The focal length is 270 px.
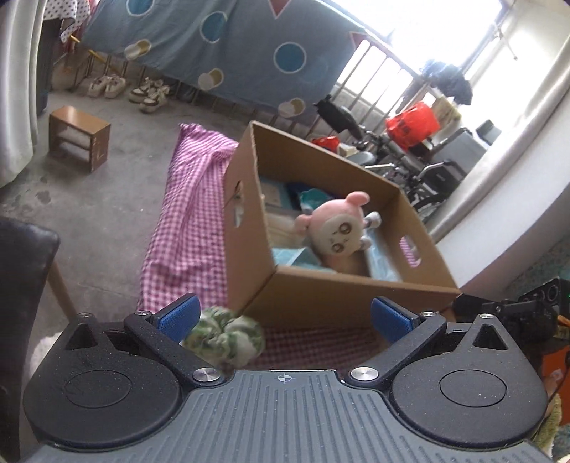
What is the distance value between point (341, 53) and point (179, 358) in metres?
1.823

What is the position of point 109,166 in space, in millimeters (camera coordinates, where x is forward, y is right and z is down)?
(910, -735, -284)

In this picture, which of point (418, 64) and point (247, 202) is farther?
point (418, 64)

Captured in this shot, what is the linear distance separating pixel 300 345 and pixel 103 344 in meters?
0.271

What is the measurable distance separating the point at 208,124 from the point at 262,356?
1550mm

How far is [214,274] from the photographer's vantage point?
0.315m

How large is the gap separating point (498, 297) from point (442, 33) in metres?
1.962

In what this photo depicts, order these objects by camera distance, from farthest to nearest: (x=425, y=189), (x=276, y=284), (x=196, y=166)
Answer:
(x=425, y=189) → (x=196, y=166) → (x=276, y=284)

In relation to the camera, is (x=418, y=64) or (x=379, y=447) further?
(x=418, y=64)

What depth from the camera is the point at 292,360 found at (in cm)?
28.7

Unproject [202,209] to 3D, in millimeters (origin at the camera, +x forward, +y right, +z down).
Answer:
(375, -121, -37)

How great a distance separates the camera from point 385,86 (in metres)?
1.602

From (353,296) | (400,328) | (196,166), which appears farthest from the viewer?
(196,166)

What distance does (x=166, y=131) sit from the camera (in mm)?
1259

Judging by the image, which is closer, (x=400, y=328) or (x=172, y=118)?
(x=400, y=328)

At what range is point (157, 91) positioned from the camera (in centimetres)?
130.3

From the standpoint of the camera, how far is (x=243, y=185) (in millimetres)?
328

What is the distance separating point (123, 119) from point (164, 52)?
528 mm

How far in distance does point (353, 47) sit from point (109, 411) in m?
1.867

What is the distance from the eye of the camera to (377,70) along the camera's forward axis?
1.502 meters

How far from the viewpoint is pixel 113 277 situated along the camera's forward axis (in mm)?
665

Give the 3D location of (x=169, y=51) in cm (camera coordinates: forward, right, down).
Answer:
(124.1, -71.8, -112.6)

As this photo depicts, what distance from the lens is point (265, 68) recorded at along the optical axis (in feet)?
4.719
